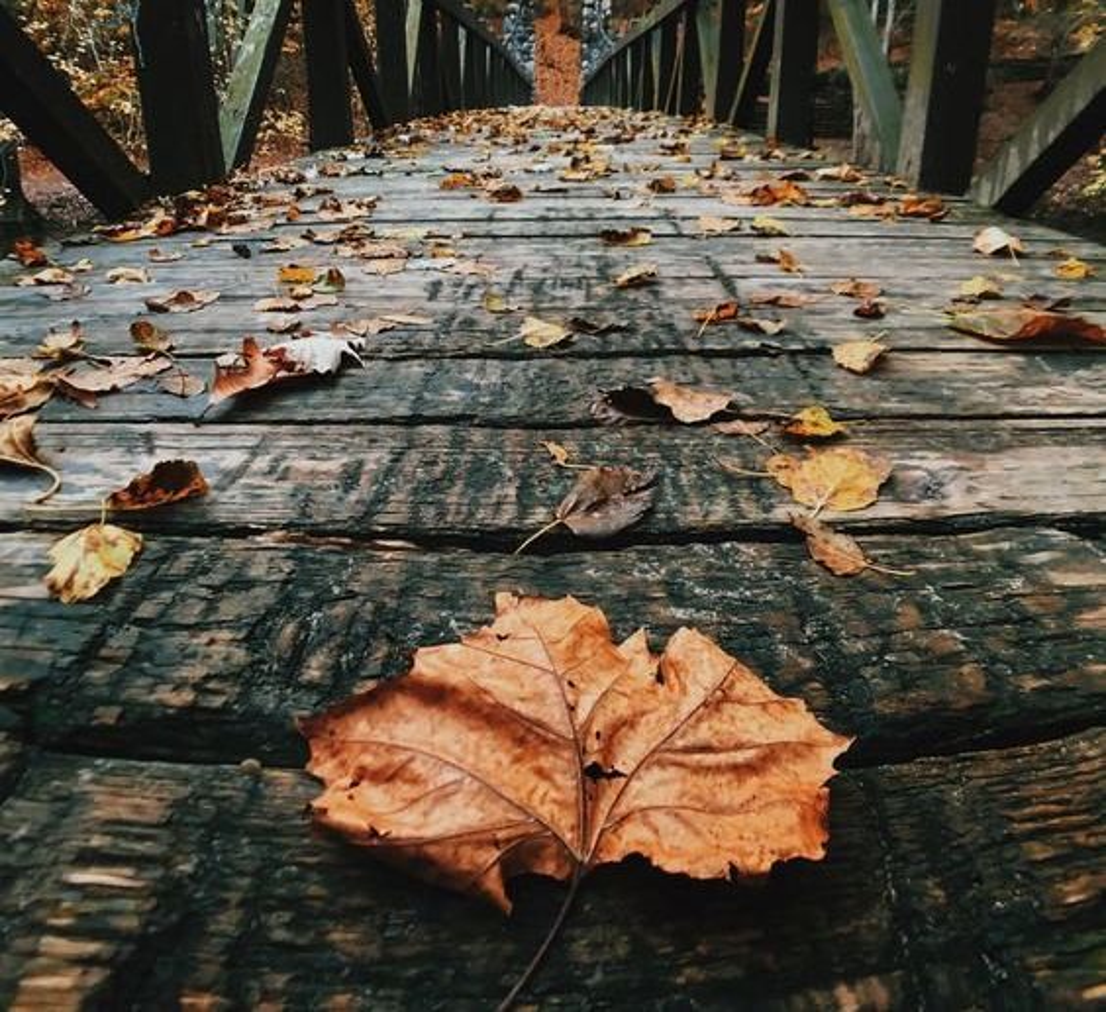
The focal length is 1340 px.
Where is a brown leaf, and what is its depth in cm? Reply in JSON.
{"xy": [571, 756], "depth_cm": 50.2}
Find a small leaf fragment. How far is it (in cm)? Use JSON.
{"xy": [159, 487], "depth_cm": 68.8}
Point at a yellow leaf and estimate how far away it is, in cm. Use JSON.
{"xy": [832, 477], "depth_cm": 70.9}
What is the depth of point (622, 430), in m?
0.78
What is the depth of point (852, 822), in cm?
49.4
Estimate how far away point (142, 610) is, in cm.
58.6
